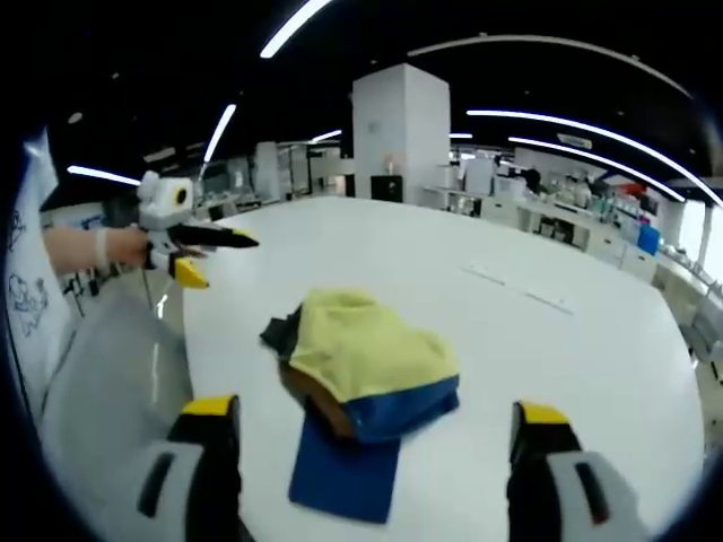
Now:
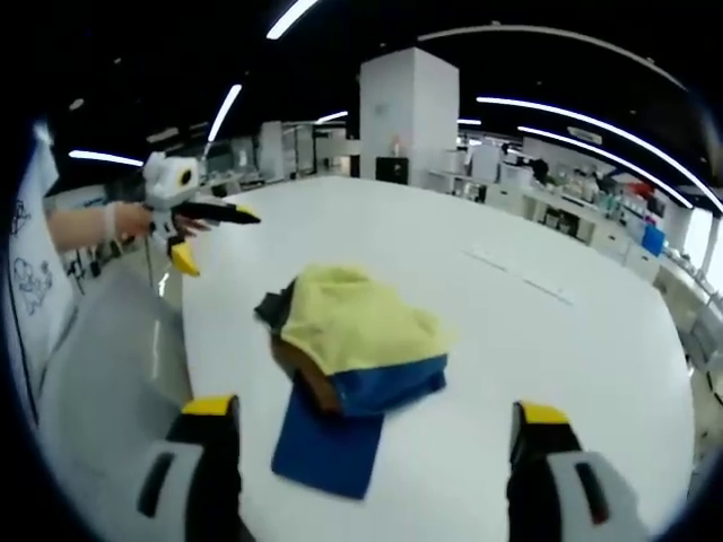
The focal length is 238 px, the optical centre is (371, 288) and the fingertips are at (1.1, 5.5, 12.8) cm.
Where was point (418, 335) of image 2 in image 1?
[429, 358]
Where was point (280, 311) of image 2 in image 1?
[287, 336]
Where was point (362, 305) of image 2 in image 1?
[368, 329]
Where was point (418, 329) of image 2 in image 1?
[428, 351]
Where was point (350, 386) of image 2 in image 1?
[365, 413]
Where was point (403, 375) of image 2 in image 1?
[417, 398]
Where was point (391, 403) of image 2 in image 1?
[406, 427]
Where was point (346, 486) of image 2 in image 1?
[366, 511]
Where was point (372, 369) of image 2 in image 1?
[385, 394]
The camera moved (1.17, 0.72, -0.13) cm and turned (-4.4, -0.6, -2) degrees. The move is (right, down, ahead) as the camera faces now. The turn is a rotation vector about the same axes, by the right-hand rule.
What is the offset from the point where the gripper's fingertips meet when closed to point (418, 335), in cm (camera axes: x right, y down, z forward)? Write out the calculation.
Match in image 1: (429, 358)
Lens distortion: too large to triangulate
Depth by eye ≈ 23.1 cm
Right of the camera ≈ 4.7 cm
Down from the camera ≈ 4.7 cm
Offset = (right, down, depth) - fingertips = (4.7, 4.7, 23.1) - (1.1, 5.5, 12.8) = (3.6, -0.8, 10.3) cm
If I closed now, would that point be between the fingertips? no
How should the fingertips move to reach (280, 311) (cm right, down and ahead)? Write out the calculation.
Match in image 1: (287, 336)
Lens distortion: small
With the camera's turn undone = (287, 336) rotated by (4.4, 0.6, 2) degrees = (289, 314)
Shift in x = 289 - 280 = 9 px, too small to triangulate
Depth by eye ≈ 31.2 cm
Right of the camera ≈ -12.6 cm
Down from the camera ≈ 3.1 cm
Offset = (right, down, depth) - fingertips = (-12.6, 3.1, 31.2) - (1.1, 5.5, 12.8) = (-13.7, -2.4, 18.4) cm
If I closed now, would that point be between the fingertips? no
